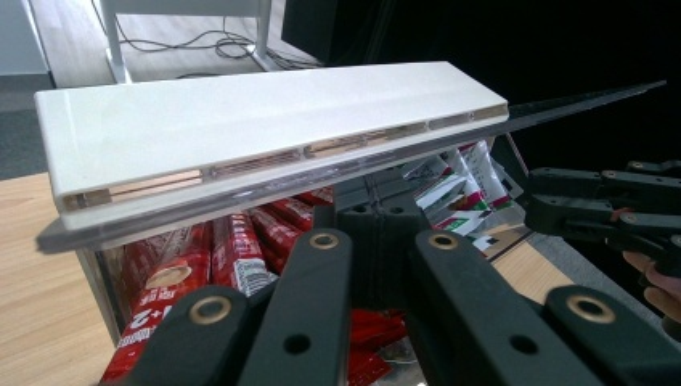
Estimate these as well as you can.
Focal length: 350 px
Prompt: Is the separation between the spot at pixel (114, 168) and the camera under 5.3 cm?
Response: nope

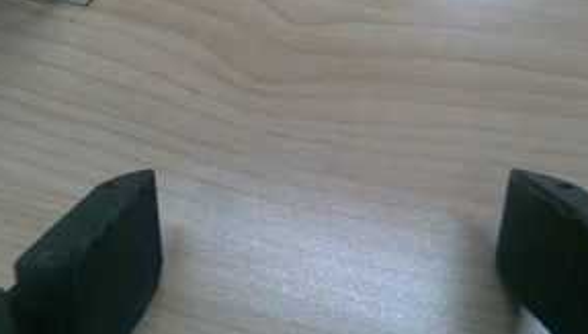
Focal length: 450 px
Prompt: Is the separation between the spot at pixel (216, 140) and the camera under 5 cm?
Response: nope

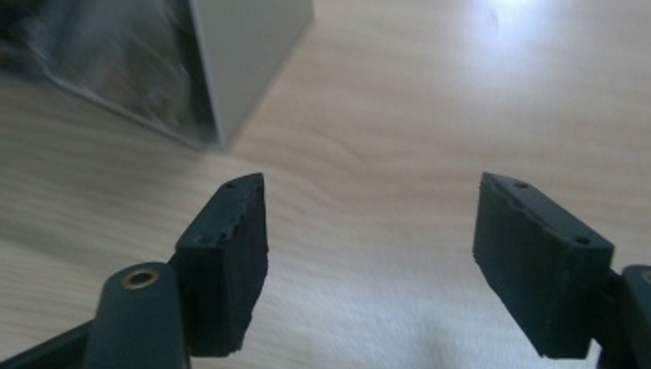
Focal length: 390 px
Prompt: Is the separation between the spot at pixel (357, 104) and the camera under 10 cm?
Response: nope

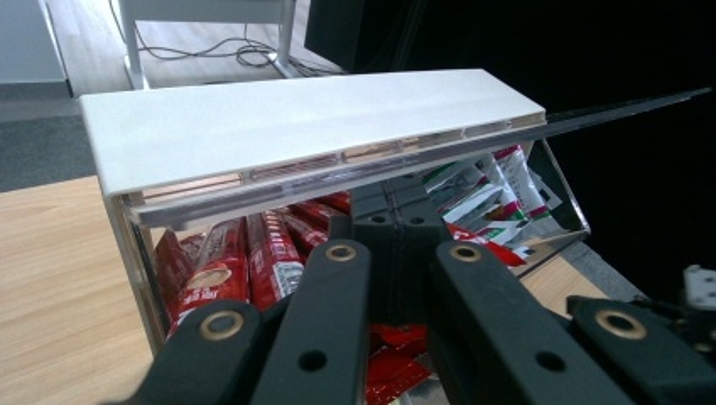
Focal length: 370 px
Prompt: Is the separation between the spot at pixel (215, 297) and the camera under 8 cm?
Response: nope

